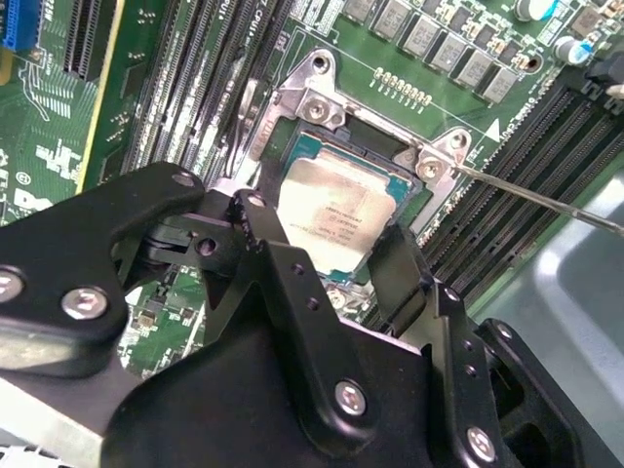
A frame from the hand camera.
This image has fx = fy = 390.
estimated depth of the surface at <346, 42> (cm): 12.4
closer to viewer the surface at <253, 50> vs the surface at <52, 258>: surface at <52, 258>
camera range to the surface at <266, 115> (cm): 13.5
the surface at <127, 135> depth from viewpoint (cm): 13.2
